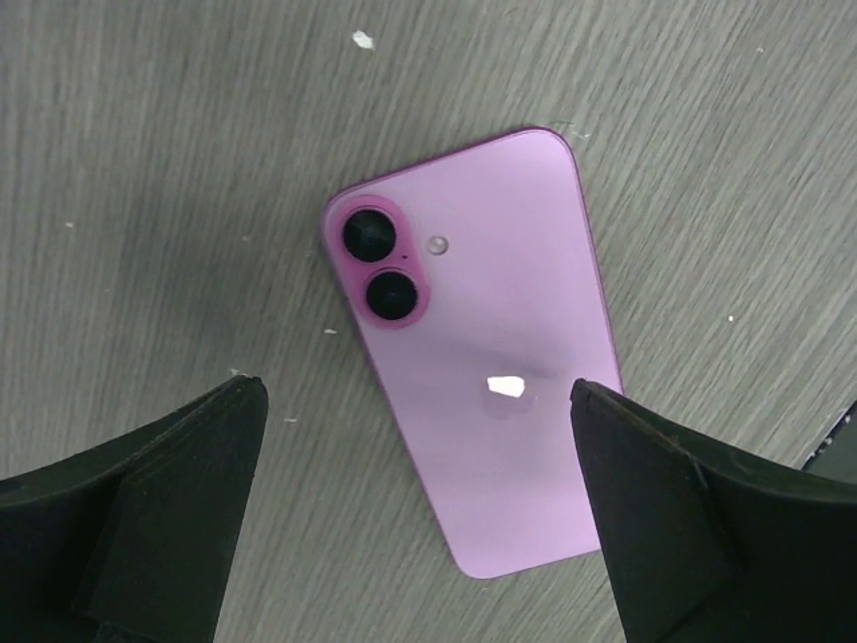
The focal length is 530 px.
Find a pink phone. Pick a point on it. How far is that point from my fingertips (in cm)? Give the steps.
Where the fingertips would meet: pixel (418, 389), depth: about 14.9 cm
Pink phone: pixel (462, 255), depth: about 15.0 cm
Forward = object depth - fingertip depth = 15.0 - 14.9 = 0.1 cm
Right of the fingertips: about 1.3 cm
Down from the fingertips: about -3.8 cm
Distance = sqrt(forward^2 + right^2 + down^2) = sqrt(0.1^2 + 1.3^2 + (-3.8)^2) = 4.0 cm
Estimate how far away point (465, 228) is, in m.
0.147
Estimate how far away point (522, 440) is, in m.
0.177
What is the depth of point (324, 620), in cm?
20.6
